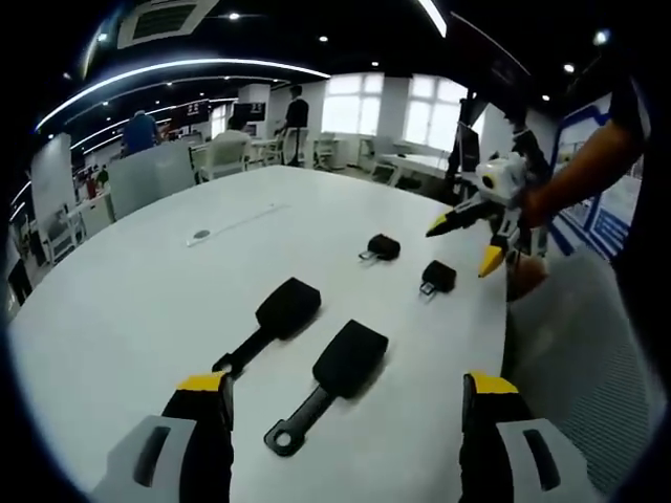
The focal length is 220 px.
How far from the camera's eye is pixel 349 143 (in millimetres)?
4120

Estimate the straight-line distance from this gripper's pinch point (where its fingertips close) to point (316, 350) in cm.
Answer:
12.7

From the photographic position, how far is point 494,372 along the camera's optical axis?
0.207 metres

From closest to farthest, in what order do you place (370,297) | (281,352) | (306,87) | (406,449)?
(406,449) < (281,352) < (370,297) < (306,87)

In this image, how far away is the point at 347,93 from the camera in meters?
3.780

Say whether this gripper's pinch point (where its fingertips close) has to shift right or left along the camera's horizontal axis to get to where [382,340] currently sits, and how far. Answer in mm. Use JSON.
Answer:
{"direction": "right", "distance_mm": 34}

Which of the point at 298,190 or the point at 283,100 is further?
the point at 283,100

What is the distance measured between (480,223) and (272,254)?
2.059ft

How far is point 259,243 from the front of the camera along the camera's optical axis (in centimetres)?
40.9

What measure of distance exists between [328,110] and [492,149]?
361.1cm

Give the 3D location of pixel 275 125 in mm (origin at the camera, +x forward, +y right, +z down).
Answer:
(4875, -1875, -3825)

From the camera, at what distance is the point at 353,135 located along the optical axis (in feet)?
13.347

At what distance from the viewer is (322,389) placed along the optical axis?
18.9 centimetres

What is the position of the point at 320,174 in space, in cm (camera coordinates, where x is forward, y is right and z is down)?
(93.7, -11.1, -42.0)

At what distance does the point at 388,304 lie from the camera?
0.989ft

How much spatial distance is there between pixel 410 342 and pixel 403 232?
11.90 inches

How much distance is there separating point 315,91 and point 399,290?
5.781 metres

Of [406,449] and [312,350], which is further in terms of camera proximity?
[312,350]

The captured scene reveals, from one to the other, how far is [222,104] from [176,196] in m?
6.202

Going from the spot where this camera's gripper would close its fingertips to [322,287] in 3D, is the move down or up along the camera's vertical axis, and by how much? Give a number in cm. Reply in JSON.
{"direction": "up", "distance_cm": 2.9}

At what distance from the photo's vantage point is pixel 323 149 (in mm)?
3940

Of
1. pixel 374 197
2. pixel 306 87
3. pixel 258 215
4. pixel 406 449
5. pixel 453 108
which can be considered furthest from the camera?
pixel 306 87

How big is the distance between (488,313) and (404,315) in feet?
0.477

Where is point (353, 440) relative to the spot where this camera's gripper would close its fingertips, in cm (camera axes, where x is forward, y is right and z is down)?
(3.7, 0.4, 9.5)

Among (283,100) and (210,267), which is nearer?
(210,267)

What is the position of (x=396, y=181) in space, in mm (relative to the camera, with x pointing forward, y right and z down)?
(2161, 541, -896)

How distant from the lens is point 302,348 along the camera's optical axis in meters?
0.234
